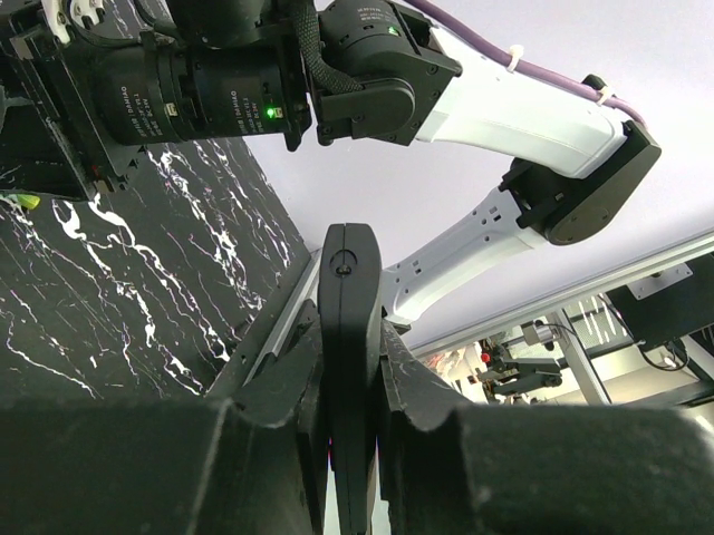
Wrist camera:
quick check: the spot at <68, 76> or the spot at <515, 132> closer to cam?

The spot at <68, 76>.

Going by depth from the camera, is the spot at <639, 229> the nearer one relative to the spot at <119, 246>?

Nope.

Give the depth of the spot at <675, 309> relative to the camera.

About 88.3 cm.

Taking depth into account, what's the distance between the spot at <68, 76> and the spot at <639, 229>?

About 89.1 cm.

Please give distance of the spot at <102, 483> from the spot at <119, 246>.

About 39.4 cm.

Of the spot at <287, 137> and the spot at <102, 483>, which has the smaller depth?

The spot at <102, 483>.

